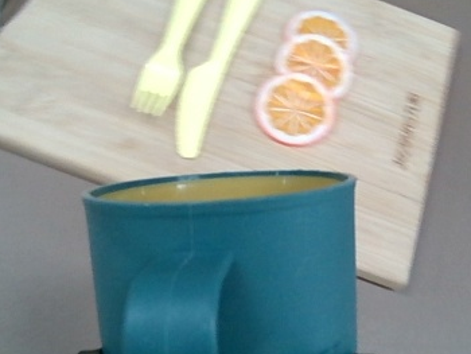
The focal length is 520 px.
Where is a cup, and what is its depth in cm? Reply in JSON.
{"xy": [225, 271], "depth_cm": 10.9}
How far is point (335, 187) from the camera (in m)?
0.13
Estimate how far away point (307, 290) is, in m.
0.12
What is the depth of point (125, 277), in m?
0.12
